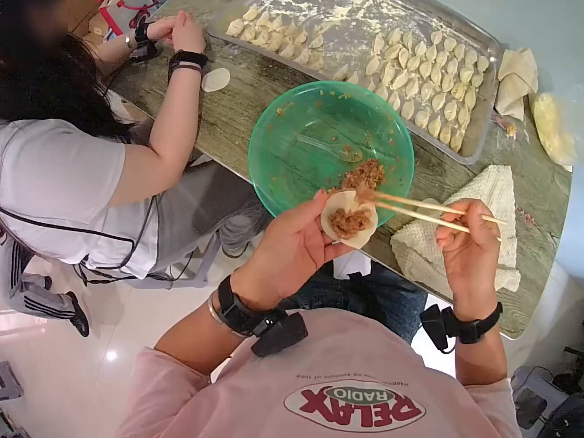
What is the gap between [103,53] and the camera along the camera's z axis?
0.452 meters

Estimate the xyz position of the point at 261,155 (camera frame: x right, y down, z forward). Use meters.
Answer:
(-0.044, -0.092, 0.381)

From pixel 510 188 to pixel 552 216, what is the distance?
17.2 centimetres

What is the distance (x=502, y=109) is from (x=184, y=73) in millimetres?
637

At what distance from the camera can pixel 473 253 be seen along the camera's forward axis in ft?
0.837

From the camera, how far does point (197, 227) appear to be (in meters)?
0.637

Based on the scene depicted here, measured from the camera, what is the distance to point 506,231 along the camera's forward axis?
0.394 metres

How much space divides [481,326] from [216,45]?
2.244ft

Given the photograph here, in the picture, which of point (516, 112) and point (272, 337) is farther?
point (516, 112)

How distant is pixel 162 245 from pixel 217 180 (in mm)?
211

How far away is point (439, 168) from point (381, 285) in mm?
301

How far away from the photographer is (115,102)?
0.475m

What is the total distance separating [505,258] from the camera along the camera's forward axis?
0.392 metres

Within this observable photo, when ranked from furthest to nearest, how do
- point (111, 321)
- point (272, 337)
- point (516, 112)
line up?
point (111, 321), point (516, 112), point (272, 337)

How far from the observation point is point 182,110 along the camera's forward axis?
406 mm

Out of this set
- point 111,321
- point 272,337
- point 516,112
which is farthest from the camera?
point 111,321

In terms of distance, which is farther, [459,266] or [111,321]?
[111,321]

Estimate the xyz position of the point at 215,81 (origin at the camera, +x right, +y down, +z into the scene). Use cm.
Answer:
(-15.4, -26.6, 46.1)

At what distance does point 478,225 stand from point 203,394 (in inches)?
13.16

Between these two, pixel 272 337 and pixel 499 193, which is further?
pixel 499 193

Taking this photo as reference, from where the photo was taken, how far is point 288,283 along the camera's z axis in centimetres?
27.2

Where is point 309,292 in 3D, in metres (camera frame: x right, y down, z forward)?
(0.033, 0.139, 0.494)

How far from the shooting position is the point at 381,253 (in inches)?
16.30
